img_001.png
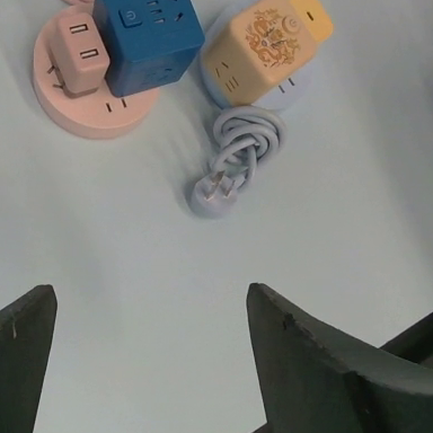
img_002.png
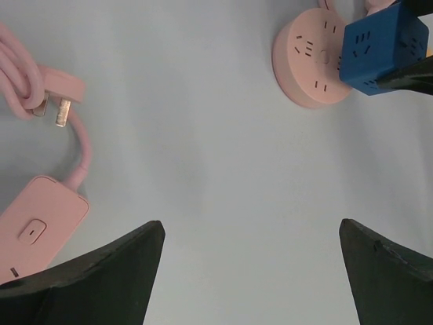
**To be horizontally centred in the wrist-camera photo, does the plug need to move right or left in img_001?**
right

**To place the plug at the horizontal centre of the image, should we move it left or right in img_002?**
right

